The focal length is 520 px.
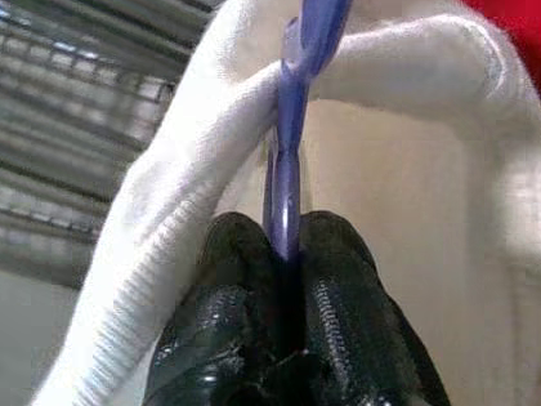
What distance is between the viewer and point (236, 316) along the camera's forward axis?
6.4 cm

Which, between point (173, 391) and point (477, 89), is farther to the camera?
point (477, 89)

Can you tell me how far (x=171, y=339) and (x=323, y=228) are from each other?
3.0 centimetres

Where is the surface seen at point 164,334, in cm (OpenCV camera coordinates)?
(-1.4, 1.8, 6.9)

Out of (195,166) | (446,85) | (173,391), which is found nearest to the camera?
(173,391)

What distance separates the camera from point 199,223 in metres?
0.080

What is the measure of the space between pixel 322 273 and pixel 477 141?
63 mm

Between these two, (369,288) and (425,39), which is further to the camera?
(425,39)

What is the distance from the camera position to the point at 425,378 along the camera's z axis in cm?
6.4

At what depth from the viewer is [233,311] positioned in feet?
0.213

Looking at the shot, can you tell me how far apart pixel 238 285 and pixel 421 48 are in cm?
5.6

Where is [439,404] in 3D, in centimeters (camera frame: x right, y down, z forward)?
(1.9, 2.3, 6.2)

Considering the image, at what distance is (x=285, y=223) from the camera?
0.081 m

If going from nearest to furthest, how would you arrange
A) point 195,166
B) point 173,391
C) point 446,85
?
point 173,391 → point 195,166 → point 446,85

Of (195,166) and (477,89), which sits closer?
(195,166)

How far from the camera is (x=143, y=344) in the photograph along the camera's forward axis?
73mm

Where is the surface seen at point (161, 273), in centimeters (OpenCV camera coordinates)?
(-1.5, 1.0, 7.4)

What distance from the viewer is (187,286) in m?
0.075

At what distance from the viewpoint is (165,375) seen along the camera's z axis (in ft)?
0.204

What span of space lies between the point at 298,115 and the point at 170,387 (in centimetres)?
4.5

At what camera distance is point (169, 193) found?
3.13 inches
